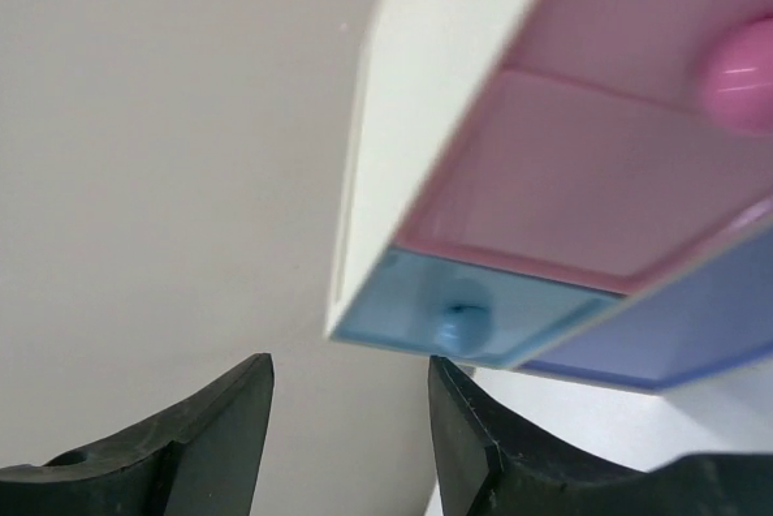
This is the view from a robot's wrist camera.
(1) Are the jaws nearer the small light-blue drawer at pixel (422, 304) or the pink knob? Use a full sentence.
Solution: Of the two candidates, the small light-blue drawer at pixel (422, 304) and the pink knob, the one nearest the TCP is the small light-blue drawer.
